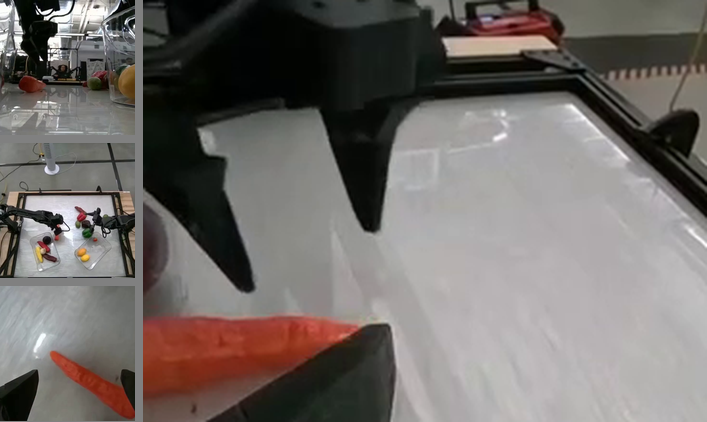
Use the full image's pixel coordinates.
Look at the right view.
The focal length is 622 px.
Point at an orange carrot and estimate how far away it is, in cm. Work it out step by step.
Pixel: (220, 353)
Endpoints: (226, 317), (235, 380)
Span in the image = √((235 - 226)² + (380 - 317)²) = 64 px
Physical span ≈ 3.5 cm
Distance from the camera = focal length × physical span / span in the image = 622 × 3.5 / 64 = 34.0 cm
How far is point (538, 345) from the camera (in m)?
0.396
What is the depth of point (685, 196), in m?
0.569
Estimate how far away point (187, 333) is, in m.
0.330
